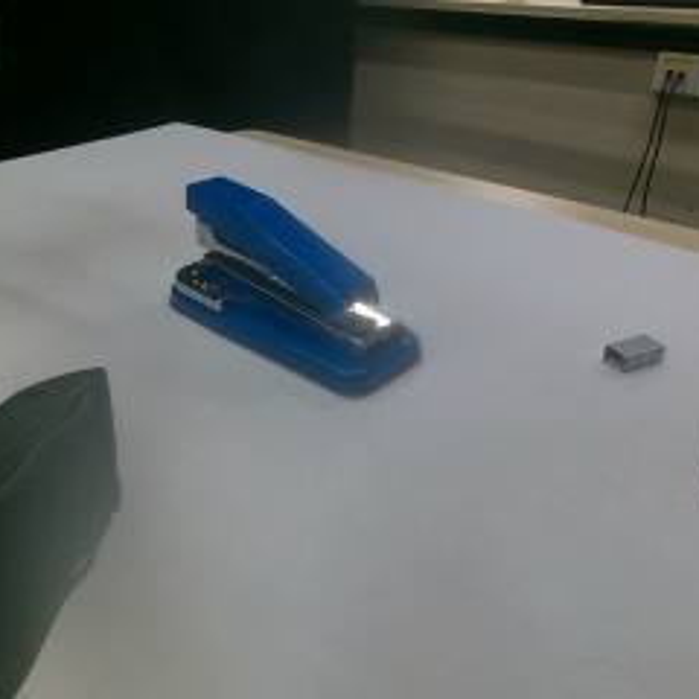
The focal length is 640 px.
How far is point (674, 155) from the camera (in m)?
1.34
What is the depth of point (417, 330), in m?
0.31
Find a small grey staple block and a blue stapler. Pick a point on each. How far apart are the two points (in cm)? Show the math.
Small grey staple block: at (636, 353), depth ≈ 27.6 cm
Blue stapler: at (275, 292), depth ≈ 29.0 cm
Difference in the image plane ≈ 16.2 cm
Depth difference = 29.0 - 27.6 = 1.4 cm
Straight-line distance = sqrt(difference in the image plane^2 + depth difference^2) = sqrt(16.2^2 + 1.4^2) = 16.3 cm
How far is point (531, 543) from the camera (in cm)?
19.5
